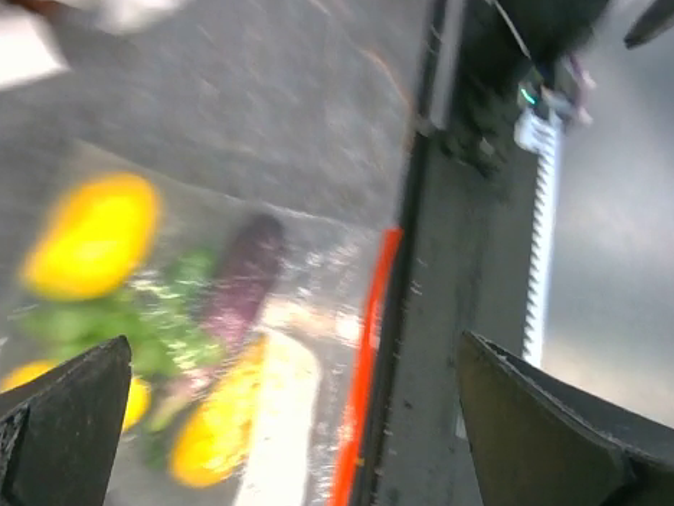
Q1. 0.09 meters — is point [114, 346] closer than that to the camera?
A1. no

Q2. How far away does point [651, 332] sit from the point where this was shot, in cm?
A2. 53.6 centimeters

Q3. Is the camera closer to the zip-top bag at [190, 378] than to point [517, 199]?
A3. yes

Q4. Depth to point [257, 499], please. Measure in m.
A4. 0.375 meters

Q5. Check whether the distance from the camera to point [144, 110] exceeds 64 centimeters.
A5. no

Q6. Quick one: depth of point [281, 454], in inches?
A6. 14.4 inches

